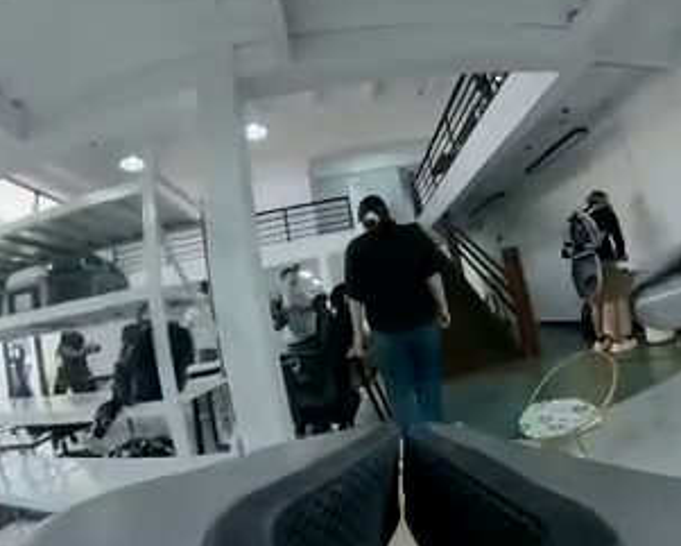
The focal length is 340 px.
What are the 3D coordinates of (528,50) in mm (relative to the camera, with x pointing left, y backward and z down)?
(-1219, -1813, -1507)

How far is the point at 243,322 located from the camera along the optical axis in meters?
1.650

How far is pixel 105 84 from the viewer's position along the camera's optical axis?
1855 millimetres

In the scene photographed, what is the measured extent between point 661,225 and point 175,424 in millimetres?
4104

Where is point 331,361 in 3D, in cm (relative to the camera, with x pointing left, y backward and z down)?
(6.4, -214.9, 55.9)

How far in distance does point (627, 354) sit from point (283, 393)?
288.2 cm

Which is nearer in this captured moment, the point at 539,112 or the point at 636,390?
the point at 636,390

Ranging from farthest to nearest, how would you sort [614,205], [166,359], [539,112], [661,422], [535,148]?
[535,148] → [614,205] → [539,112] → [661,422] → [166,359]

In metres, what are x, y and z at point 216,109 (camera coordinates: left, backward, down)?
(0.719, -1.792, -0.901)

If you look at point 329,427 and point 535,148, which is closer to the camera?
point 329,427

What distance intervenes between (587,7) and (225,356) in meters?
3.071

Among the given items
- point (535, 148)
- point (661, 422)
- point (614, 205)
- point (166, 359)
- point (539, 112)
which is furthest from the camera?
point (535, 148)

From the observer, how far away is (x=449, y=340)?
13.233 feet

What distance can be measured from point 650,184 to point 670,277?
3.831 meters

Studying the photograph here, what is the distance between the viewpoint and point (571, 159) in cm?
362.5

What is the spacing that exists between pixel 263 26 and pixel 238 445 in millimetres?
2272

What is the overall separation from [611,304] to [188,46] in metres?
4.023

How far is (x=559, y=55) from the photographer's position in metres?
1.807

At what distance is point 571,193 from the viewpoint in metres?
3.765

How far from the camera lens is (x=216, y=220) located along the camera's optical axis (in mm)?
1711

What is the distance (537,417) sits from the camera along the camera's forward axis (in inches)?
60.05

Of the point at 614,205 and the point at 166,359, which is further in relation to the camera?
the point at 614,205

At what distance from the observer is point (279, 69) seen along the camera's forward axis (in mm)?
1830
